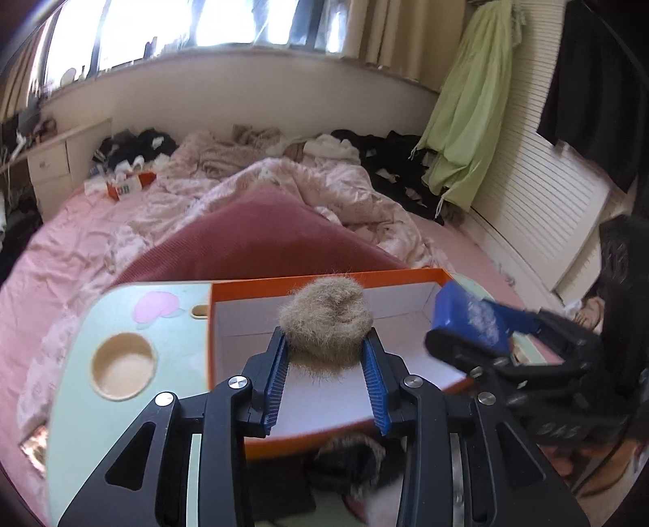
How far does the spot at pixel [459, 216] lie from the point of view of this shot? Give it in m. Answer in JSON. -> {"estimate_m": 1.021}
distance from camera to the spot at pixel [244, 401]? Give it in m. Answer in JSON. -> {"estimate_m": 0.070}
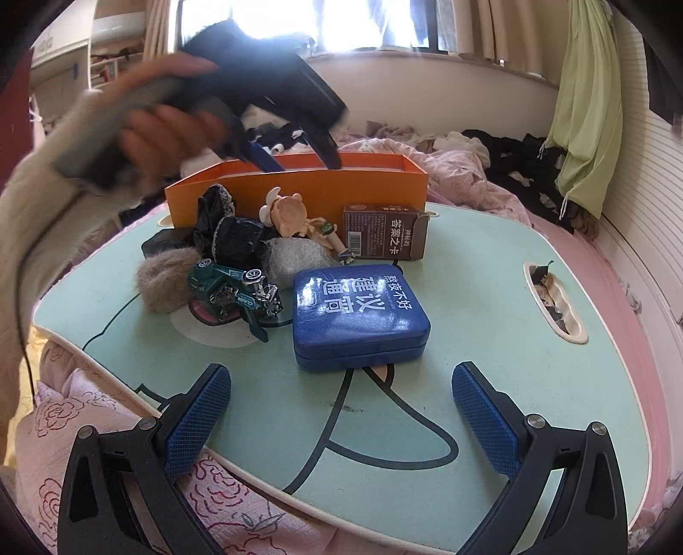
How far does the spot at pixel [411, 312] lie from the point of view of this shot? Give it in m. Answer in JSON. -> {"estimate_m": 0.122}
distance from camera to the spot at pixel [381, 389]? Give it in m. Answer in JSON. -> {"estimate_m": 0.112}
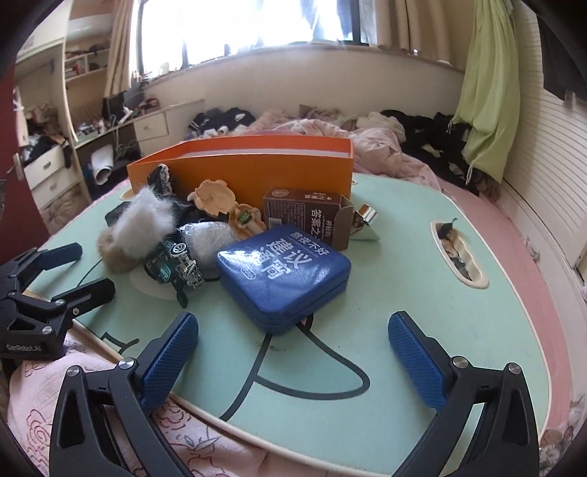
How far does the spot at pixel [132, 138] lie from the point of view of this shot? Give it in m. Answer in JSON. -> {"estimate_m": 1.335}
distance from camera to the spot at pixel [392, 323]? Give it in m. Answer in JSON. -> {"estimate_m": 0.104}
